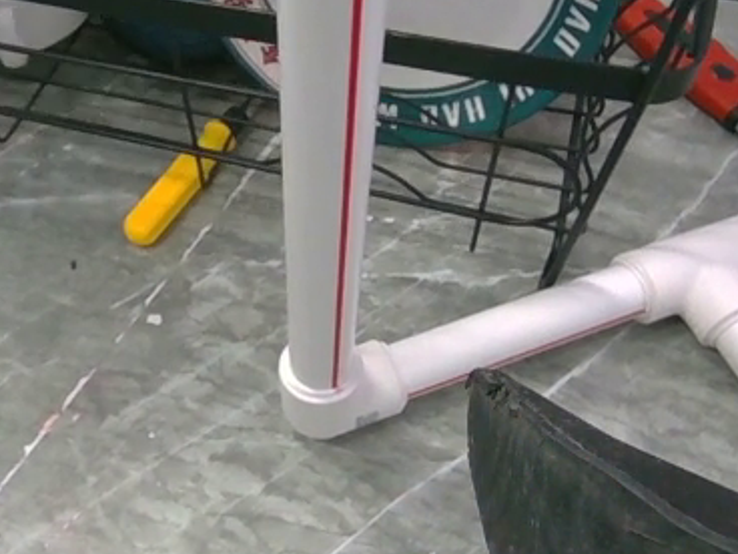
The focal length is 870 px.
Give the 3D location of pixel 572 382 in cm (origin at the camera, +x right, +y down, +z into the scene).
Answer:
(8.9, 4.7, 40.9)

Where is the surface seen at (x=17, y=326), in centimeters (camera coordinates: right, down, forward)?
(-17.2, 2.4, 40.6)

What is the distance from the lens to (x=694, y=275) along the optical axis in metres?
0.41

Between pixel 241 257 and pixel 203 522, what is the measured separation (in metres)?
0.14

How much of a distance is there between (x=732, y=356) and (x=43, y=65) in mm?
399

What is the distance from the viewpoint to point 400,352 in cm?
38.0

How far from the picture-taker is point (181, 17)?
12.75 inches

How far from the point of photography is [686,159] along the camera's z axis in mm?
490

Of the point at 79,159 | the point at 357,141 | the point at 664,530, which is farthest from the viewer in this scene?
the point at 79,159

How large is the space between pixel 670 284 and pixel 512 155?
0.12m

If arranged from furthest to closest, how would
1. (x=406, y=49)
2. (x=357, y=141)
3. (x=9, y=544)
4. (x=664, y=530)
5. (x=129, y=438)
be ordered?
(x=129, y=438)
(x=9, y=544)
(x=406, y=49)
(x=357, y=141)
(x=664, y=530)

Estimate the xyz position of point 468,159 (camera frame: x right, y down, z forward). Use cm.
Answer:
(5.1, -6.3, 47.8)

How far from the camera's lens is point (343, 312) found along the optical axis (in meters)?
0.30

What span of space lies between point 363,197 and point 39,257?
0.25m

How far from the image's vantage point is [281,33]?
0.659 feet

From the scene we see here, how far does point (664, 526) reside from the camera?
8.5 cm

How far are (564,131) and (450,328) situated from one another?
164mm

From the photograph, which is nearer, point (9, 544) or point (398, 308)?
point (9, 544)

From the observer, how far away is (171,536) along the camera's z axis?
356 millimetres

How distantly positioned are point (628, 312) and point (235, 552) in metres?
0.20

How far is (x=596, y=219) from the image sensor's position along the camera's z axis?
0.46 m

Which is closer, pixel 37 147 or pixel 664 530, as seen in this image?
pixel 664 530

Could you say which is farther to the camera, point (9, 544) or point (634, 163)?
point (634, 163)
